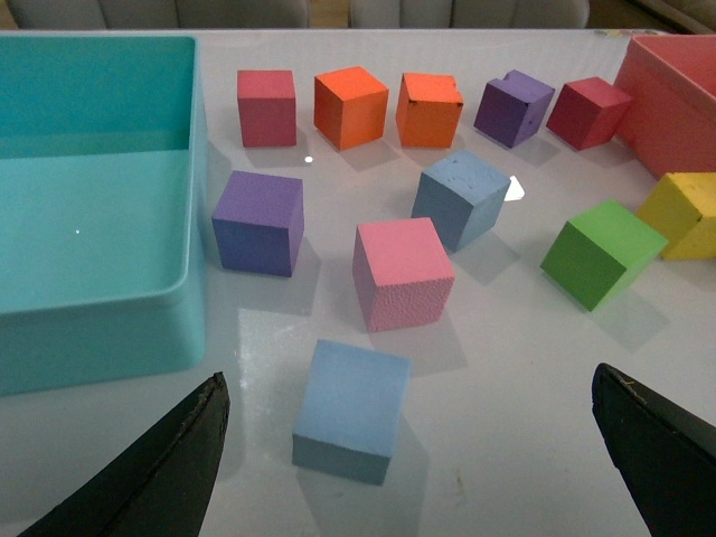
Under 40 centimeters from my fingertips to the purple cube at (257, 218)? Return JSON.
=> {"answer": true}
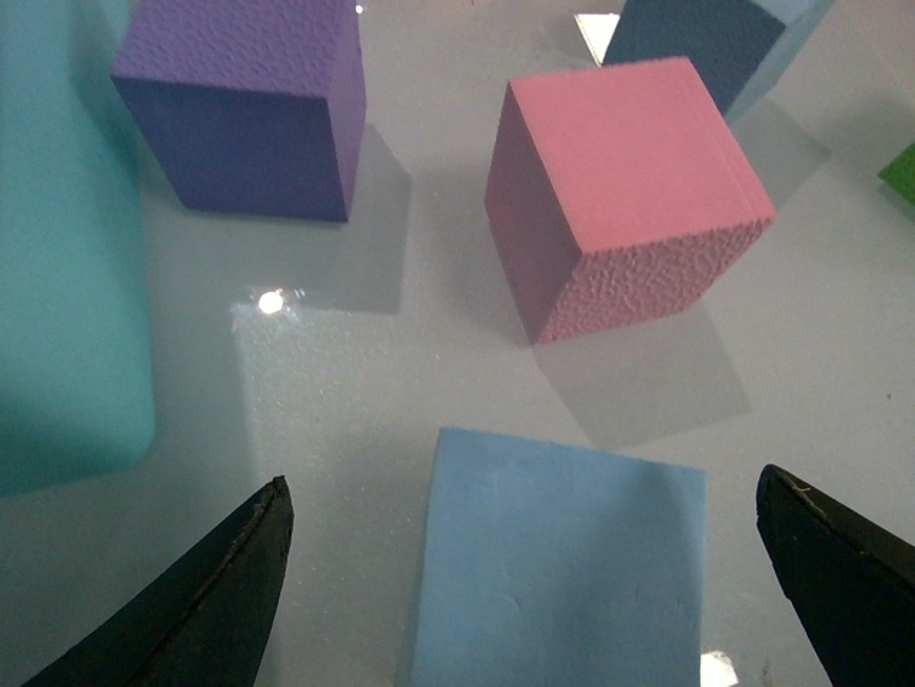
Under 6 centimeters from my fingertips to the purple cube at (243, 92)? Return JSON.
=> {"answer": false}
